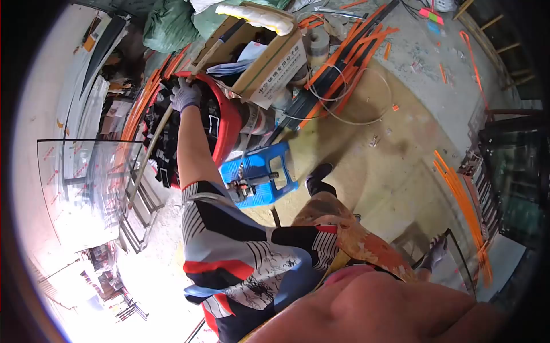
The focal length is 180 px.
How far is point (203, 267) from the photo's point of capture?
14.5cm

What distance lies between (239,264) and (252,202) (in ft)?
2.617

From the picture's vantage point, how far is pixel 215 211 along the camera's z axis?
21.7 cm

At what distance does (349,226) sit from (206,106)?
589 millimetres

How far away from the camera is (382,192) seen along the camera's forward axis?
3.874 feet

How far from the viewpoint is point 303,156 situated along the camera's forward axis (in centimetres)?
129.9

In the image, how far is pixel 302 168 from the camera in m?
1.321

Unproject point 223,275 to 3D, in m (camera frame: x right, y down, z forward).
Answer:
(-0.053, 0.095, 0.130)

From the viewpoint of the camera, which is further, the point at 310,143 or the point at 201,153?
the point at 310,143

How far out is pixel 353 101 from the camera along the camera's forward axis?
1125 mm

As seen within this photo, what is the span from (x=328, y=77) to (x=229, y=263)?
128.0cm

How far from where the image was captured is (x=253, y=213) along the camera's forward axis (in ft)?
4.738

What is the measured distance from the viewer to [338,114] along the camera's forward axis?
3.842 feet

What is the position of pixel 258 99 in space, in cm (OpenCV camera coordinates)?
(-10.5, -31.0, 73.5)

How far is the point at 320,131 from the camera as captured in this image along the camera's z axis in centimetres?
124.1

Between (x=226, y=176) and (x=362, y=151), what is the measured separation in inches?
37.18

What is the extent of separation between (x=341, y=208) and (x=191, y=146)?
584 millimetres

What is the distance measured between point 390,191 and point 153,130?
59.35 inches

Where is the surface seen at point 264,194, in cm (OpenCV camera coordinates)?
(-9.4, 13.3, 90.1)
